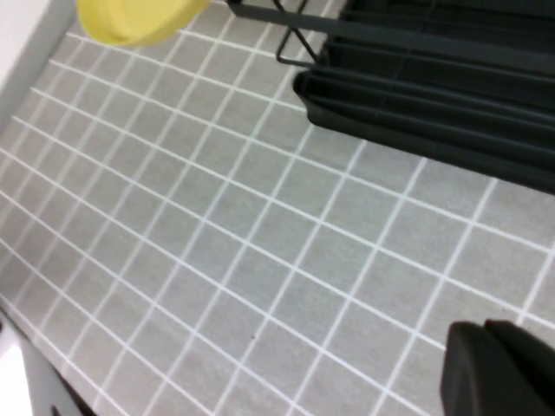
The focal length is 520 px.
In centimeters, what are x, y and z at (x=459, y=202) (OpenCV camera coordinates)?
(11.7, -1.1, 33.8)

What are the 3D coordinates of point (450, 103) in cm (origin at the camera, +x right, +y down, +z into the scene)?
(11.6, -7.7, 35.3)

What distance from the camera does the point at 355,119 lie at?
374mm

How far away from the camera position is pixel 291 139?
0.414m

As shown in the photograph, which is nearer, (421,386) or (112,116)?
(421,386)

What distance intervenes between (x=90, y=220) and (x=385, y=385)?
31.0cm

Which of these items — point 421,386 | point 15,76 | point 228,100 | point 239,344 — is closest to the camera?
point 421,386

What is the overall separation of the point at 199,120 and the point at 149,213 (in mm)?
94

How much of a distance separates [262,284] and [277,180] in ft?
0.270

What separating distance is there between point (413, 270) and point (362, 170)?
0.083 meters

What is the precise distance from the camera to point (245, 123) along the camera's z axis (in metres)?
0.442

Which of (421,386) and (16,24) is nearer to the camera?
(421,386)

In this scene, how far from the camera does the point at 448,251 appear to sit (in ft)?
1.083

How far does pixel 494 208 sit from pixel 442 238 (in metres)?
0.036

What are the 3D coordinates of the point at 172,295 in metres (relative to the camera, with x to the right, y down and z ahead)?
(-0.083, 0.061, 0.420)

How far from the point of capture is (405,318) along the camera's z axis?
0.329m

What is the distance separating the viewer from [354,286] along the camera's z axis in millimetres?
351

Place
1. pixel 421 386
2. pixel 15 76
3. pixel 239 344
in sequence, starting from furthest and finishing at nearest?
pixel 15 76
pixel 239 344
pixel 421 386

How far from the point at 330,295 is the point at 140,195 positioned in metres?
0.209

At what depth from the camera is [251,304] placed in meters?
0.383

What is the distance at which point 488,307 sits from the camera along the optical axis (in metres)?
0.309

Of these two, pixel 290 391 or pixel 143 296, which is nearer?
pixel 290 391

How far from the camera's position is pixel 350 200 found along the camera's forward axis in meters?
0.373
